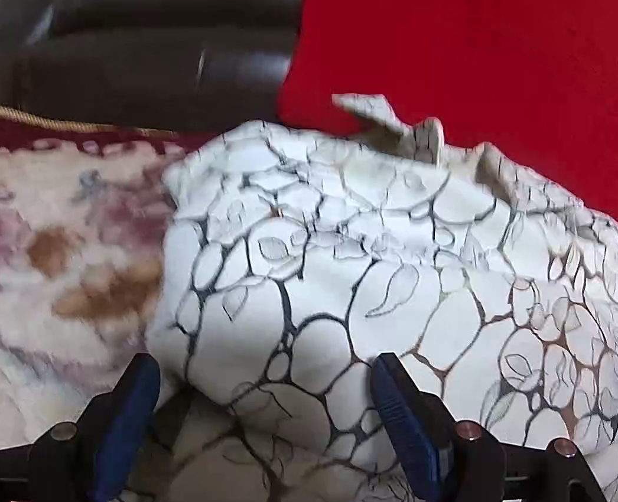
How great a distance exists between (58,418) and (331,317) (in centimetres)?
12.4

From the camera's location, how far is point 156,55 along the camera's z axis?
1.302 ft

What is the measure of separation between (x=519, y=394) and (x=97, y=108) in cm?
52.5

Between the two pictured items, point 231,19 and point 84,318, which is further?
point 231,19

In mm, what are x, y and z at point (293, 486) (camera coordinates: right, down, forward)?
(-3, 76, 99)

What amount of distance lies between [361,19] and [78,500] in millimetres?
503

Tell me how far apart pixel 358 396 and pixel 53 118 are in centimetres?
53.9

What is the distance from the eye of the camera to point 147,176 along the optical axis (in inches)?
11.07

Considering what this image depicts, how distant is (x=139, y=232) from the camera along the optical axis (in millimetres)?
223

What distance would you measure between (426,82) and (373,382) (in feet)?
1.346

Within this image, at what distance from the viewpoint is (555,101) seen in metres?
0.407

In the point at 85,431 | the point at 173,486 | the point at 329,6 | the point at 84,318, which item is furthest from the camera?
the point at 329,6

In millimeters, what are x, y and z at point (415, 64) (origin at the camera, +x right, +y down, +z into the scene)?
(141, -235, 400)

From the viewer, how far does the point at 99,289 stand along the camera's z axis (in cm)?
18.0

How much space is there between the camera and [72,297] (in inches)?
6.72

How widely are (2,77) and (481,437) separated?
70.7cm

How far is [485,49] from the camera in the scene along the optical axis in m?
0.401

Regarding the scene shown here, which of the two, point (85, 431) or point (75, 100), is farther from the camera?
point (75, 100)

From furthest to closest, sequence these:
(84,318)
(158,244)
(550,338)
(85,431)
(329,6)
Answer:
(329,6), (158,244), (84,318), (550,338), (85,431)

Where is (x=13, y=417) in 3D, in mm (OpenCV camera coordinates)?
(-129, 75, 108)

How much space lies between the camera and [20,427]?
105 mm

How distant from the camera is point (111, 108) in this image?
1.315ft

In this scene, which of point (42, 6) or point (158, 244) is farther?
point (42, 6)
